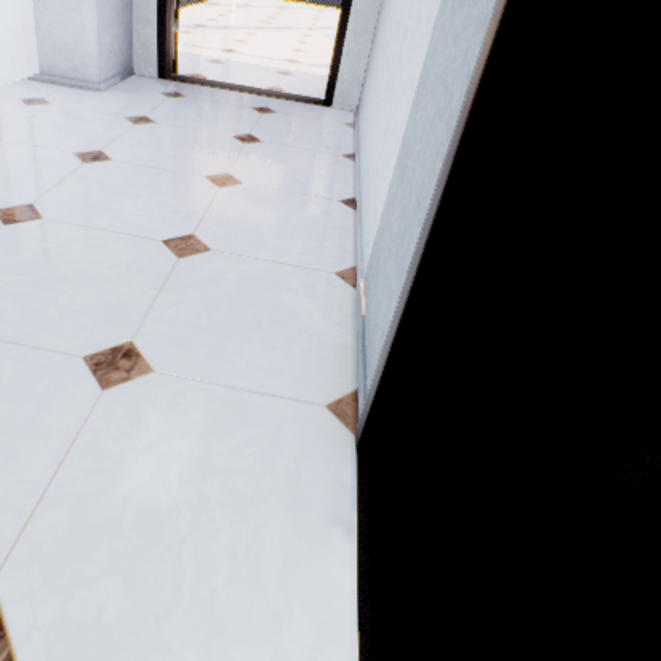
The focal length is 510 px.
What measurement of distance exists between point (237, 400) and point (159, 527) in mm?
424

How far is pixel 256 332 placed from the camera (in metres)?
1.77

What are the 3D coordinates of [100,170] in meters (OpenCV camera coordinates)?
(-1.22, -0.85, 2.50)

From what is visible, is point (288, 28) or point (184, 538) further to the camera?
point (288, 28)

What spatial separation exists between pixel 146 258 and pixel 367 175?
3.99 feet

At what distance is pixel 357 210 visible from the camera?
262 centimetres

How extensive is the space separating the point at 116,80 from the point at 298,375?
344cm

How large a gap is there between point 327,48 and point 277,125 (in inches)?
154

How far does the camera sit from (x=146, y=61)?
404 centimetres

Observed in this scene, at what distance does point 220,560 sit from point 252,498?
17 centimetres

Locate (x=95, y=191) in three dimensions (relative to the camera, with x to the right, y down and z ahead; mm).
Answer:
(-1152, -678, 2319)

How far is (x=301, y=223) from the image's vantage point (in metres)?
2.46

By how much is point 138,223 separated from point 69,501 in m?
1.35

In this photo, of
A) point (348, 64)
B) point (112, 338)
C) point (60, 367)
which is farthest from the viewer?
point (348, 64)

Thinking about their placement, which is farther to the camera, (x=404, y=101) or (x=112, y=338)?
(x=404, y=101)

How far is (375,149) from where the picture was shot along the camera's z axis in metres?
2.42

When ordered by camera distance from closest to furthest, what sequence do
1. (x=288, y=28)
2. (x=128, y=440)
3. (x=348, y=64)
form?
(x=128, y=440) < (x=348, y=64) < (x=288, y=28)

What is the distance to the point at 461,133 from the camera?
938 mm

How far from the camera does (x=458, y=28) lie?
46.4 inches

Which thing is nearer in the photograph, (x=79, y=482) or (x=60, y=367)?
(x=79, y=482)

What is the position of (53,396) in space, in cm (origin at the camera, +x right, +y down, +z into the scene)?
(-77, 18, 137)

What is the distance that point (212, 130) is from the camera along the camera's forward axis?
329 centimetres

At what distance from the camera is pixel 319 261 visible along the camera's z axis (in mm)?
2215
